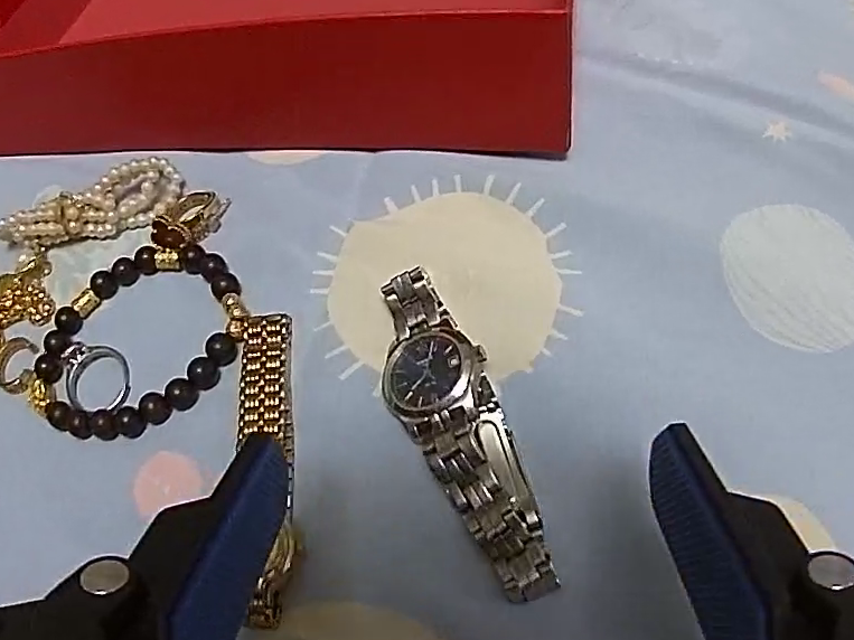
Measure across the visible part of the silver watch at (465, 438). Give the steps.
Physical size ≈ 2.0 cm
Endpoints: (425, 461), (505, 416)
Size in pixels = √((505 - 425)² + (461 - 416)²) = 92 px
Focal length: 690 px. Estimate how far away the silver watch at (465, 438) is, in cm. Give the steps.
Depth = focal length × physical size / size in pixels = 690 × 2.0 / 92 = 15.0 cm
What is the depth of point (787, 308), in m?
0.162
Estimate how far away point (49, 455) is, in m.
0.155
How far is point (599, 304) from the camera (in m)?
0.168
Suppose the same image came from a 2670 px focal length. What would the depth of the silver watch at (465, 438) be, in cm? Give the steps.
Depth = focal length × physical size / size in pixels = 2670 × 2.0 / 92 = 58.0 cm
